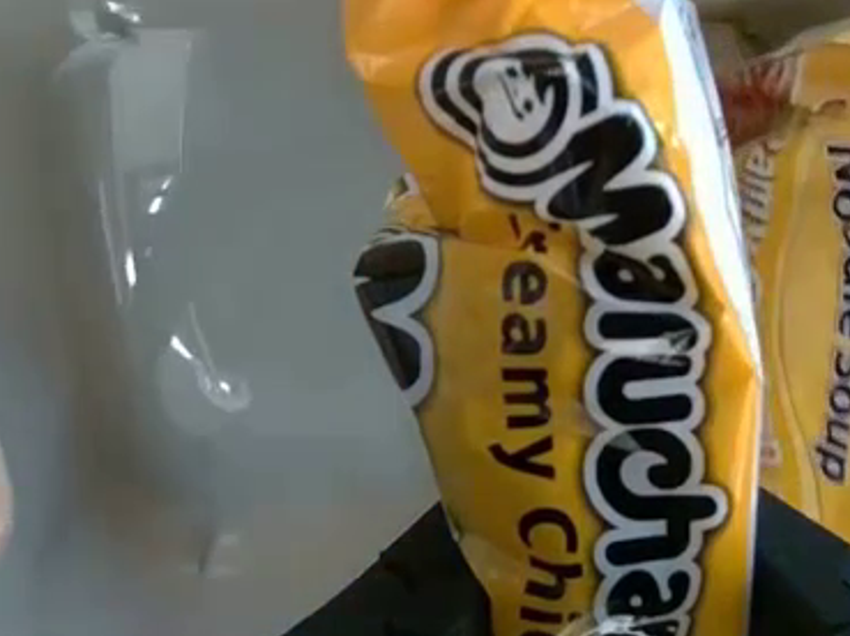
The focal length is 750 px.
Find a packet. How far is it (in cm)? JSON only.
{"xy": [553, 284], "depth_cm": 6.3}
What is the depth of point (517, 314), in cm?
6.4
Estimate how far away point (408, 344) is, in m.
0.067
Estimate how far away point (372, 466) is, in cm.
20.4
